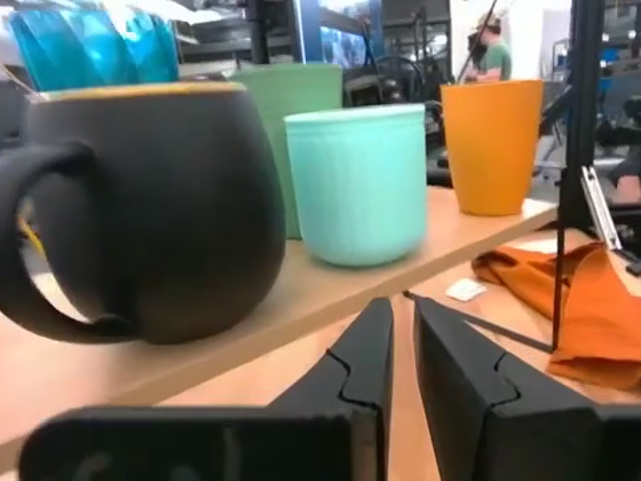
Which edge should a side-to-side scan start from, right or left, if the orange cup at pixel (492, 114) is meant to come ahead of the green cup at pixel (294, 88)? Answer: right
Suppose a fan blew on the orange cup at pixel (492, 114) from the side that faces away from the centre of the picture. Which way would it get pushed, right or left? Answer: left
To widen the gap between the teal cup at pixel (355, 146) and the dark mug by nudging only the dark mug, which side of the dark mug do you touch, right or left, in the camera's view? Answer: right
Tap the green cup at pixel (294, 88) on its right side, camera view. Does the green cup at pixel (294, 88) end up farther or closer, relative to the dark mug? Answer: closer
Should the photographer's focus distance for the orange cup at pixel (492, 114) be set farther or nearer compared with that for the dark mug? Answer: farther
If the robot must leave behind whichever item appears nearer the top of the photo, which of the dark mug or the green cup at pixel (294, 88) does it take? Answer: the dark mug
